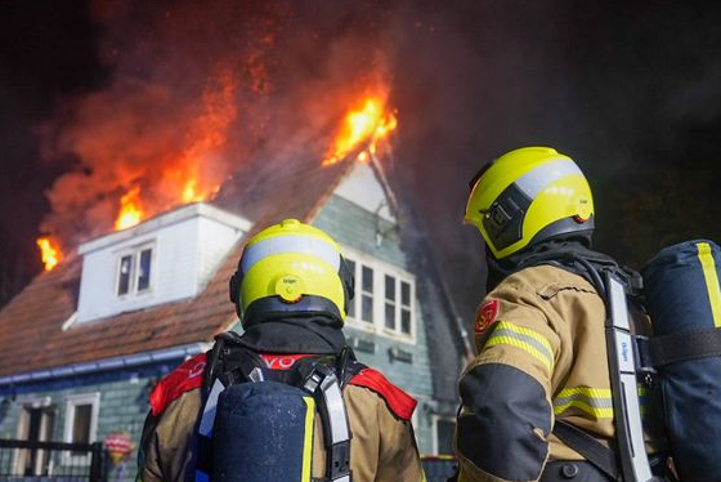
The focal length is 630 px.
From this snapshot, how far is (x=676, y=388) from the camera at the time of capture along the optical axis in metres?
1.89

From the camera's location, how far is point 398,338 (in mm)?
12910

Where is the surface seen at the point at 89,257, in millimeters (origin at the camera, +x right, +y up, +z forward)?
(-5759, -351, 13507)

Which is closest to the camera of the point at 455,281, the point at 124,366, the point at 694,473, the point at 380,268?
the point at 694,473

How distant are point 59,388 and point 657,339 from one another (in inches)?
486

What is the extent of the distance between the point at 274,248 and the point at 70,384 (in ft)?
36.0

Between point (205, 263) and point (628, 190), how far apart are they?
11.1m

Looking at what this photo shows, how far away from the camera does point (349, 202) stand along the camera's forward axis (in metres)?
12.9

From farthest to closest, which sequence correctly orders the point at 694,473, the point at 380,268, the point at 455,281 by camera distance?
1. the point at 455,281
2. the point at 380,268
3. the point at 694,473

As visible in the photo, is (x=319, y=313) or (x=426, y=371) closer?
(x=319, y=313)

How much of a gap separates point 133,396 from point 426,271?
6980 mm

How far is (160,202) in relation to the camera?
17.4m

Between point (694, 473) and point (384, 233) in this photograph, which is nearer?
point (694, 473)

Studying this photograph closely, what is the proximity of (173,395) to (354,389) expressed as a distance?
0.68 metres

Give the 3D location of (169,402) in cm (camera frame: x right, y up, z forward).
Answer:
(-71, -60, 232)

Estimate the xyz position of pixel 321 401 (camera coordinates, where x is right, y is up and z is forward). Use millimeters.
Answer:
(-130, -531, 2063)

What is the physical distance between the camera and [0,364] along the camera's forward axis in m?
13.3

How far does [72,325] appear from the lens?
13.1 meters

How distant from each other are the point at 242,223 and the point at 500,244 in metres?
10.6

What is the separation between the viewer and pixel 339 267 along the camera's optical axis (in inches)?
105

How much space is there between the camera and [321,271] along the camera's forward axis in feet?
8.25

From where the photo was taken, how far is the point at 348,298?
8.94 ft
